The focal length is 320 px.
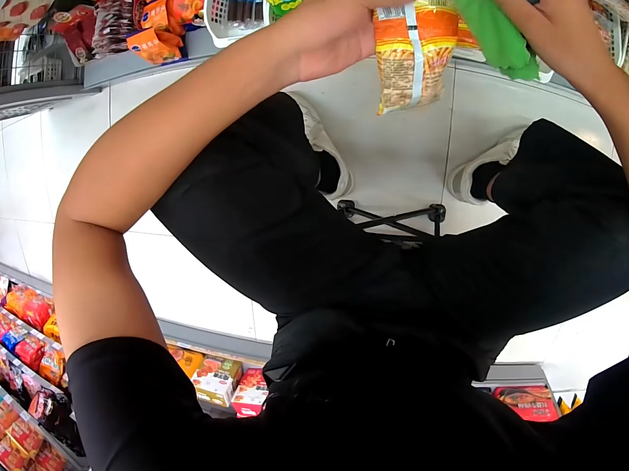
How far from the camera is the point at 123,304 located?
21.1 cm

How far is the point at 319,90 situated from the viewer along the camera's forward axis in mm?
681

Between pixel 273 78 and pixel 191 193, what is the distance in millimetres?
131

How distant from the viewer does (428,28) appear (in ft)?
0.753

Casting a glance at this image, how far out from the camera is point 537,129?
41.6cm

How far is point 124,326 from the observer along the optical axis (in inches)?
7.84

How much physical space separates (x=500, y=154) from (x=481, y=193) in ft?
0.332

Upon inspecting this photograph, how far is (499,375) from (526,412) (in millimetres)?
170

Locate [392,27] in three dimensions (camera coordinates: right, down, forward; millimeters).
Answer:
(66, -189, 235)

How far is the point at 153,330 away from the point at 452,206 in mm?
684

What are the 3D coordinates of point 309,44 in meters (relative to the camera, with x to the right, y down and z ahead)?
(-0.005, -0.142, 0.206)

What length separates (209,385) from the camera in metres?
0.797

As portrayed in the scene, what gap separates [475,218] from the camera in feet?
2.242

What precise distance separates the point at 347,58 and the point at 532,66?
0.157 meters

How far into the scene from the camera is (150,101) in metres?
0.219

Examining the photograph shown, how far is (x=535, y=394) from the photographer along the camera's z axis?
688mm

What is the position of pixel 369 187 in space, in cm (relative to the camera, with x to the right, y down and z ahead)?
(13.8, -12.1, 78.6)
